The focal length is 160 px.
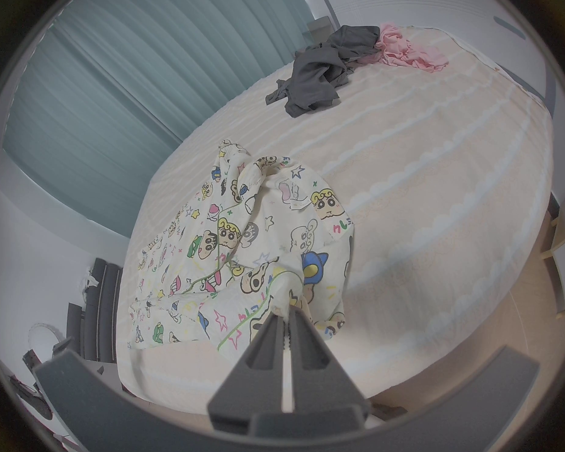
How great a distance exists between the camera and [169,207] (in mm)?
480

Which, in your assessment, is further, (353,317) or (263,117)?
(263,117)

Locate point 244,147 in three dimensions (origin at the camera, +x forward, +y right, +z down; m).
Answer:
(0.380, -0.100, -0.203)

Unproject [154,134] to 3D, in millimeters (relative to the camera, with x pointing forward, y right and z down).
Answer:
(1067, -1171, -848)

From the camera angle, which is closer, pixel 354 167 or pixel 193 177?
pixel 354 167

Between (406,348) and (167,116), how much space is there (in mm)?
1802

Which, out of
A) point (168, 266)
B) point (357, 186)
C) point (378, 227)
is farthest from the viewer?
point (168, 266)

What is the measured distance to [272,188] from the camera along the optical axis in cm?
24.6

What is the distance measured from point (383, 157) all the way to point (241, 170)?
22.8cm

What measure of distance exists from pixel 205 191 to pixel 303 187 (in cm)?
26.3

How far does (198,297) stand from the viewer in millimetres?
184

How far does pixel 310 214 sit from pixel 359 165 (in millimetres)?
101

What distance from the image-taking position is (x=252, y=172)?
23.1cm

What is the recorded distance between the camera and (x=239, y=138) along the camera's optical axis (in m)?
0.437

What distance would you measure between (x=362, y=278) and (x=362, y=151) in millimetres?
179

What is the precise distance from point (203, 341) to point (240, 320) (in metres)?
0.128

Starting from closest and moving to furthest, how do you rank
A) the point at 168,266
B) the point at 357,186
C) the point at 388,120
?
the point at 357,186 < the point at 388,120 < the point at 168,266

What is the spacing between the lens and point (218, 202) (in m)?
0.306

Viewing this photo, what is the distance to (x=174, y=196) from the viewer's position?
1.660 feet

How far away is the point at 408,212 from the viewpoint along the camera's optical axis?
141mm

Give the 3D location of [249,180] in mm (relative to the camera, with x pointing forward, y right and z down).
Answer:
(233, -51, -69)

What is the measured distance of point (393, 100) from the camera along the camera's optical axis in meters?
0.219

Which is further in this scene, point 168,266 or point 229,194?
point 168,266
